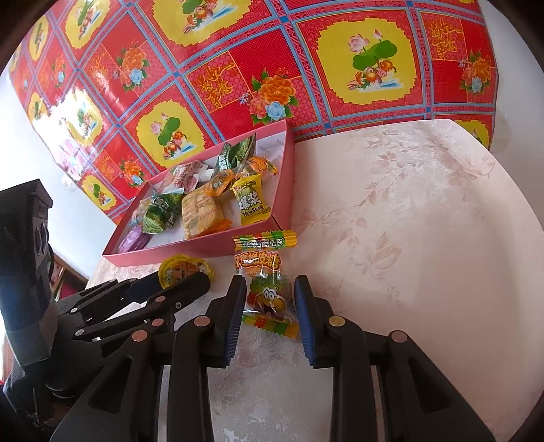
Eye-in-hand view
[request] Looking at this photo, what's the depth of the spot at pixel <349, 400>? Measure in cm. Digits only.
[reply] 4.0
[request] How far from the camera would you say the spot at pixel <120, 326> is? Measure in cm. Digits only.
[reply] 8.3
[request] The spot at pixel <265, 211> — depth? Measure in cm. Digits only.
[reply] 18.2
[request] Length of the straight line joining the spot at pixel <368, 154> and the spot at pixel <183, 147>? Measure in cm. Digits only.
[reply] 26.0
